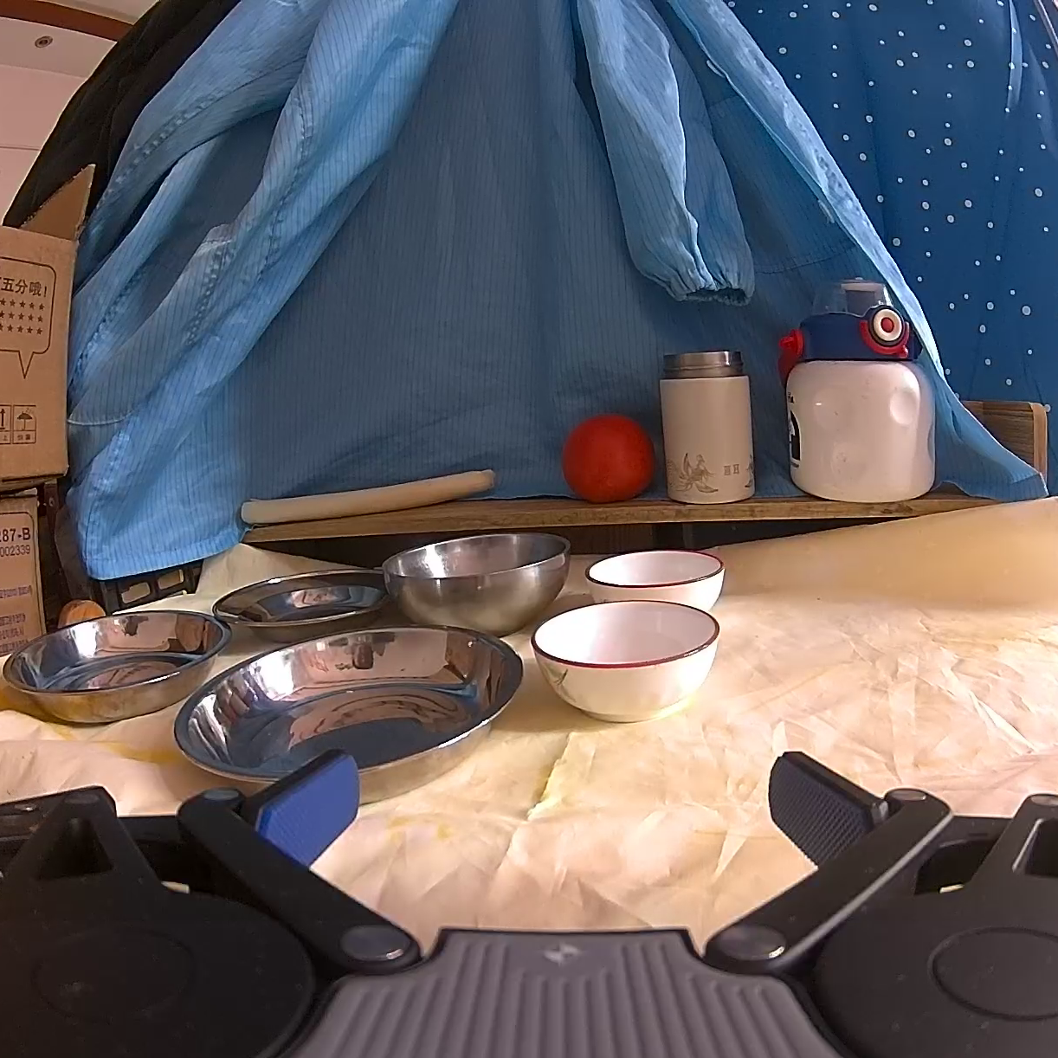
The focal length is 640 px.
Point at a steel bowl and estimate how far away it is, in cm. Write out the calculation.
Pixel: (491, 583)
Opposite edges: (387, 588), (563, 582)
Span in the image = sqrt((563 - 387)^2 + (588 - 582)^2) = 176 px
Actual span ≈ 11.4 cm
Depth = focal length * actual span / span in the image = 640 * 11.4 / 176 = 41.5 cm
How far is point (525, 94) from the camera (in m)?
0.438
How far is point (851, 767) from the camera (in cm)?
22.9
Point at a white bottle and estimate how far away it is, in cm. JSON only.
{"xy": [861, 420], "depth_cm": 38.9}
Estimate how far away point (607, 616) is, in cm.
34.5
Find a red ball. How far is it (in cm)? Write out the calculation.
Pixel: (606, 459)
Opposite edges: (562, 458), (654, 458)
Span in the image = 654 - 562 = 92 px
Actual span ≈ 7.0 cm
Depth = focal length * actual span / span in the image = 640 * 7.0 / 92 = 48.7 cm
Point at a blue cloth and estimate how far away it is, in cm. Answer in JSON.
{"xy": [390, 240], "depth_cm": 50.9}
